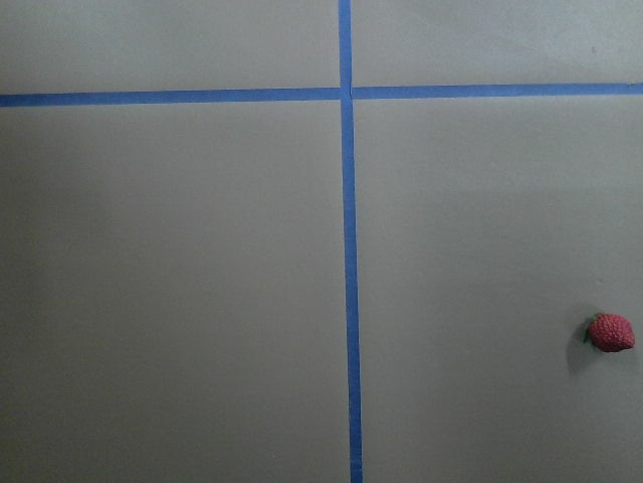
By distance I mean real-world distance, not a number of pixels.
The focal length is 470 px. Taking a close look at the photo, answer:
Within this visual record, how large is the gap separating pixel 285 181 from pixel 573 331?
26.4cm

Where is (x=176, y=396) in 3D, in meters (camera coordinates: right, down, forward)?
(-0.117, 0.123, 0.376)

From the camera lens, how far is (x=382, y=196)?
0.377 metres

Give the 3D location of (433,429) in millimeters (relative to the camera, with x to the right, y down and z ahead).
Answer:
(91, 150, 380)

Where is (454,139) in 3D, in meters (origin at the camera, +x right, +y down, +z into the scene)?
(0.107, -0.085, 0.378)

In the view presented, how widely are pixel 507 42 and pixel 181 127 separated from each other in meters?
0.272

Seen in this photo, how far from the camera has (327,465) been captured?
0.379m

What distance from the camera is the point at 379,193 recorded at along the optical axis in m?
0.377

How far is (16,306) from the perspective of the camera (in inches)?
14.68

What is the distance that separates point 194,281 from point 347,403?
0.517ft

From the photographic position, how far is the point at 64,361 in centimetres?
37.4

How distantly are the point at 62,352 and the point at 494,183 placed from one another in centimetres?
37.4

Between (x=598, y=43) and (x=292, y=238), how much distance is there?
296 millimetres

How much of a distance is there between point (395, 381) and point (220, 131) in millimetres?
246

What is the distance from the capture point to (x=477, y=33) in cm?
37.8

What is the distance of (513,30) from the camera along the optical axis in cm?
37.8

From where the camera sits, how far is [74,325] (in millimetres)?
374

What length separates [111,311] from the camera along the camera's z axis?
0.375 meters
